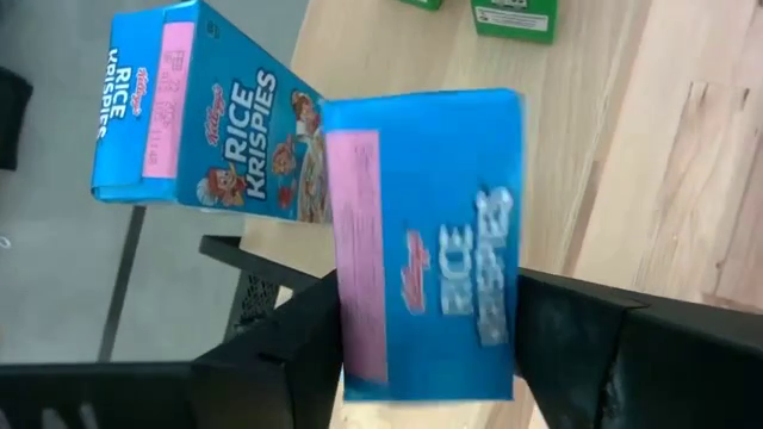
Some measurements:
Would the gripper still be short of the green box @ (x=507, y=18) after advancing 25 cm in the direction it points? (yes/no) no
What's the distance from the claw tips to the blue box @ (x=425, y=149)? around 45 mm
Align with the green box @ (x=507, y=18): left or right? right
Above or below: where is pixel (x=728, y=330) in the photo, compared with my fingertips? below
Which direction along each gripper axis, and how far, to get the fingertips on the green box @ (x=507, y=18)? right by 50 mm; up by 84 mm; forward by 118 mm
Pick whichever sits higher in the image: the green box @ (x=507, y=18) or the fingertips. the green box @ (x=507, y=18)
